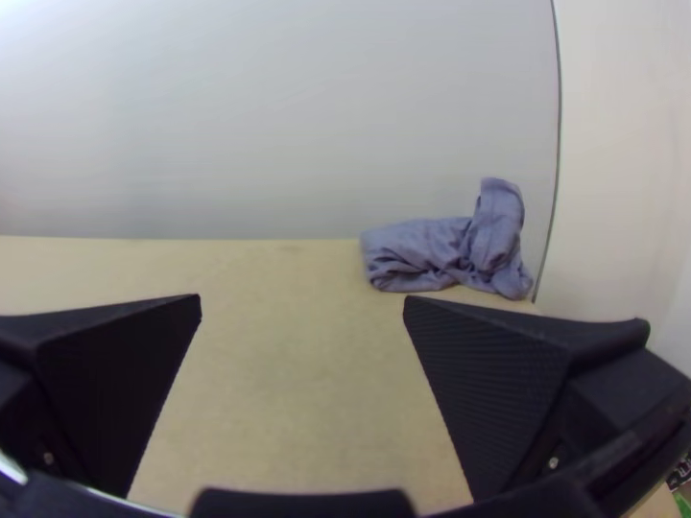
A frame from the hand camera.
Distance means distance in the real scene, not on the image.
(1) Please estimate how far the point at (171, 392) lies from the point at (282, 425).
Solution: About 100 mm
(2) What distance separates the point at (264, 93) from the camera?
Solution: About 569 mm
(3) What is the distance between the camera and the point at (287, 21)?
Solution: About 511 mm
